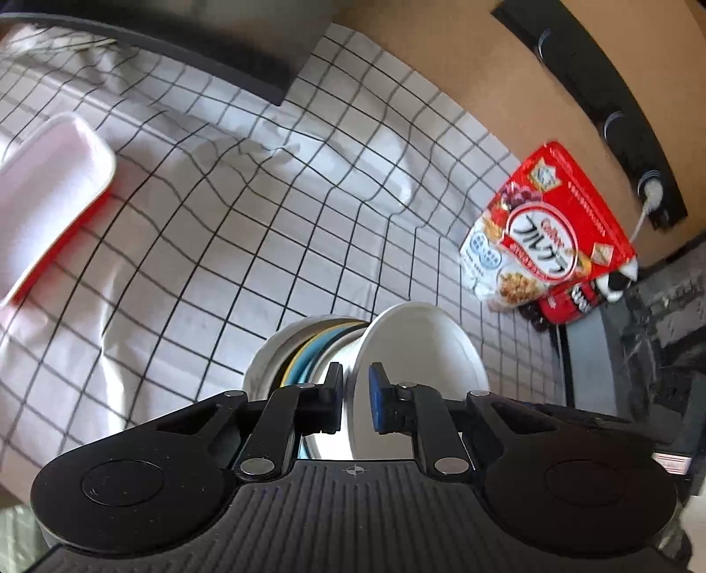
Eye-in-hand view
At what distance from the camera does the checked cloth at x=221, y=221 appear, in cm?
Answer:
31.6 cm
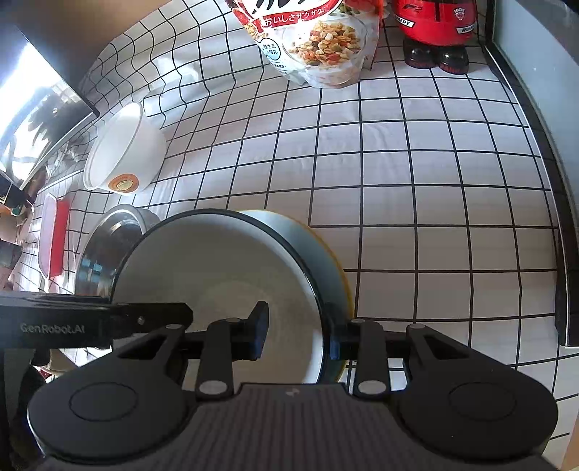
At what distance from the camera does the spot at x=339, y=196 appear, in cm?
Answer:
24.7 cm
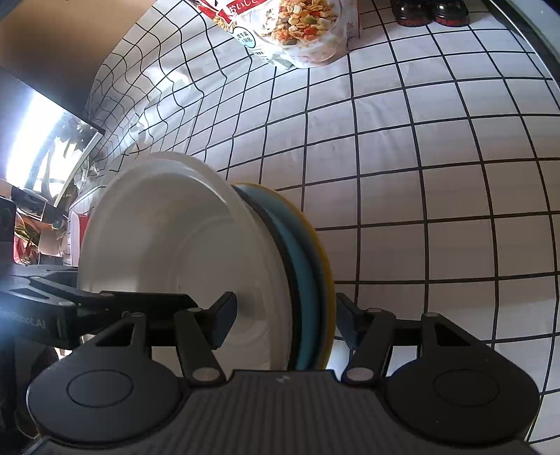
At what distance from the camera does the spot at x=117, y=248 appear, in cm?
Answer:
13.0 cm
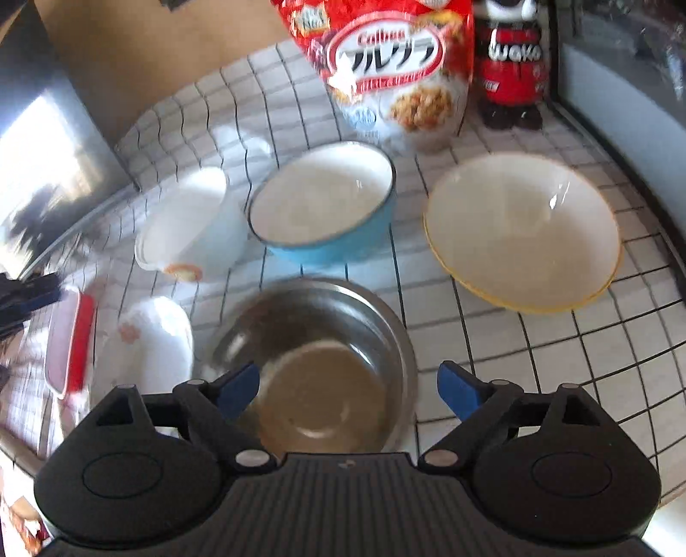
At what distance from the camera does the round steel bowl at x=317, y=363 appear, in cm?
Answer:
25.0 cm
